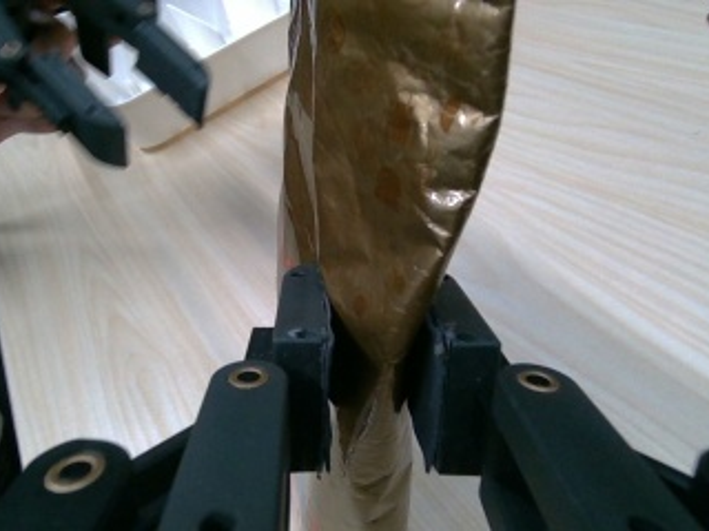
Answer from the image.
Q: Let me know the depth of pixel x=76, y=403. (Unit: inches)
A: 9.7 inches
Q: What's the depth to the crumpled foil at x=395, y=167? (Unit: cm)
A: 6.8 centimetres
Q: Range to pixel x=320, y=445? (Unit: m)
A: 0.076 metres
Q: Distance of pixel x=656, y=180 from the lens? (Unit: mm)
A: 265 millimetres
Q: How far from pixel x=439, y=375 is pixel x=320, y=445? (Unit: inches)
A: 0.9 inches
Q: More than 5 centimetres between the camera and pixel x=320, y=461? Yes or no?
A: yes
